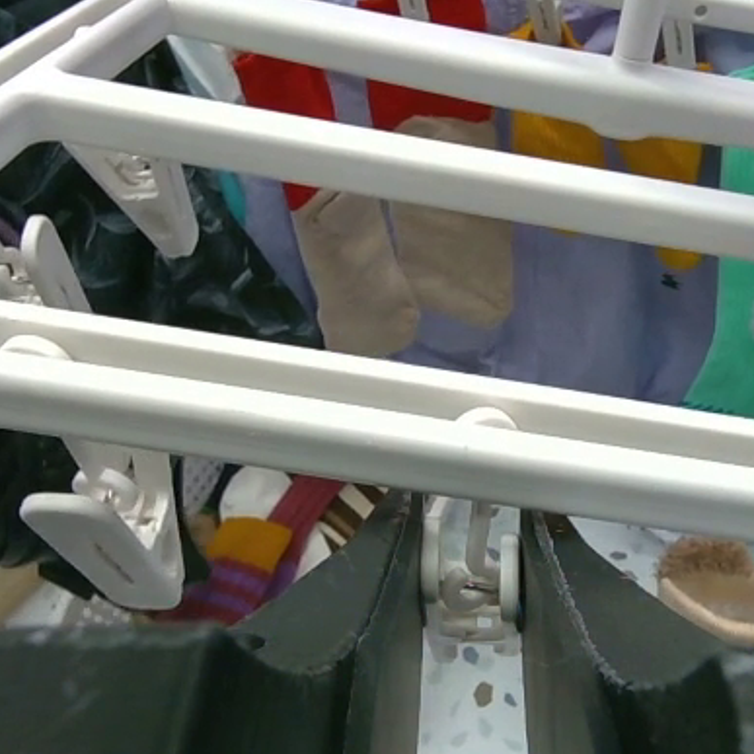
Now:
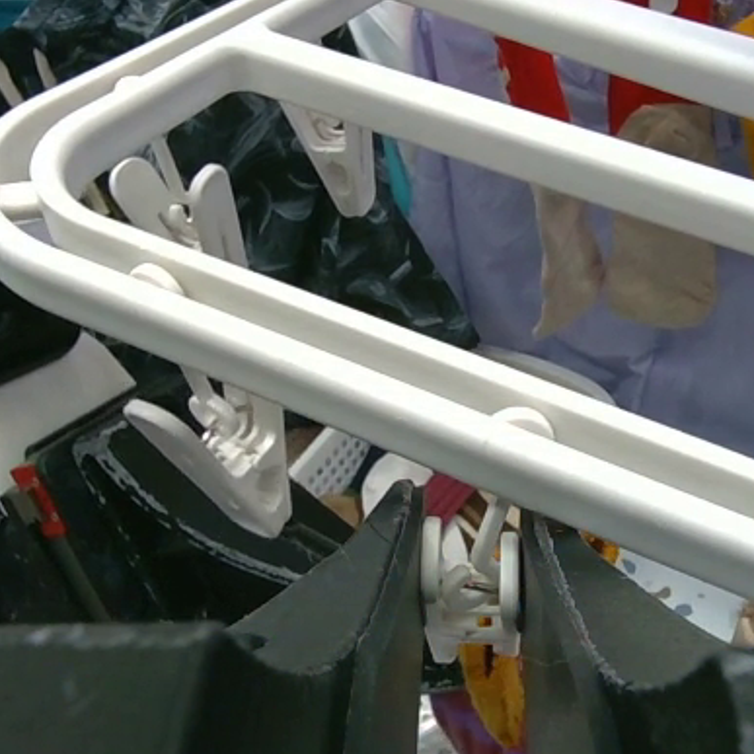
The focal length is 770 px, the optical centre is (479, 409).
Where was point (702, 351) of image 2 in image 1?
[545, 338]
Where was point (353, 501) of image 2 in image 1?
[213, 518]
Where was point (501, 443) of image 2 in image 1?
moved
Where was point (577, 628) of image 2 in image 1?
on the gripper
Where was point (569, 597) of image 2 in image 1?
on the gripper
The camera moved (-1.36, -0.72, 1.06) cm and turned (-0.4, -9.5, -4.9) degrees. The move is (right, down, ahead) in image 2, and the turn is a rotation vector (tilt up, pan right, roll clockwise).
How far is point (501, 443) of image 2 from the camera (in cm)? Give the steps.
In image 1: it moved, so can't triangulate
Estimated depth: about 11.2 cm
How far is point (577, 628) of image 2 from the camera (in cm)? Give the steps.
In image 1: it moves with the camera, so can't triangulate
Estimated depth: about 8.0 cm
